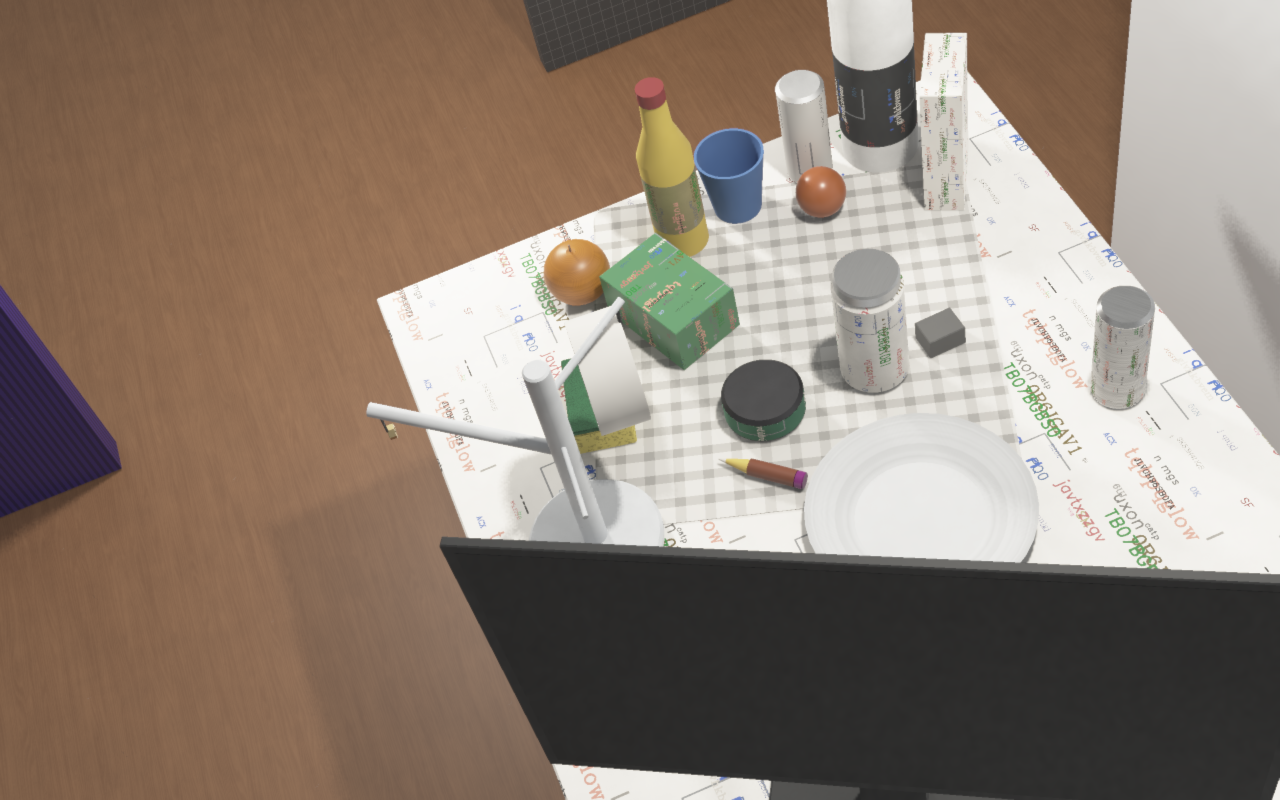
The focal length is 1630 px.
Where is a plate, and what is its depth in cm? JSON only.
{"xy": [922, 493], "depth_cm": 159.1}
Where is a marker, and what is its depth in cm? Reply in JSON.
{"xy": [769, 471], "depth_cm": 162.2}
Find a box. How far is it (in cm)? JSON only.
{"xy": [671, 300], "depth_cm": 171.8}
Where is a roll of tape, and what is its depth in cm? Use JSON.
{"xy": [609, 373], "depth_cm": 144.8}
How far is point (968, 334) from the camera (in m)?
1.702
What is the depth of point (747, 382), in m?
1.670
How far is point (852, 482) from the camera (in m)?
1.607
